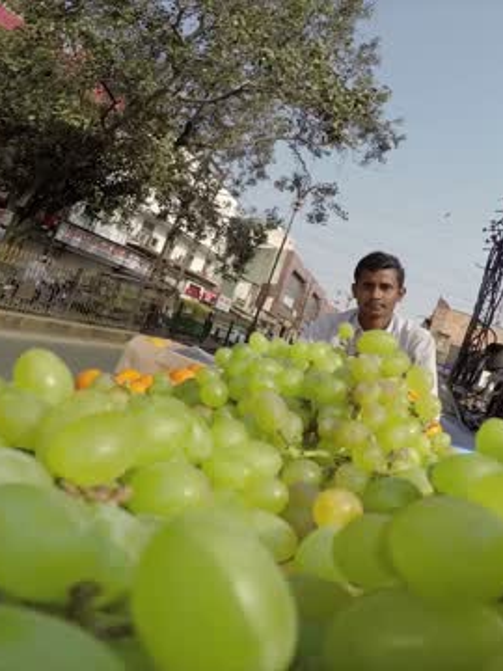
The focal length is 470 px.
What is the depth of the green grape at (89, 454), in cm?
11.3
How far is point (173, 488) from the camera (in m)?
0.123
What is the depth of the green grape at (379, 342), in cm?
104.4
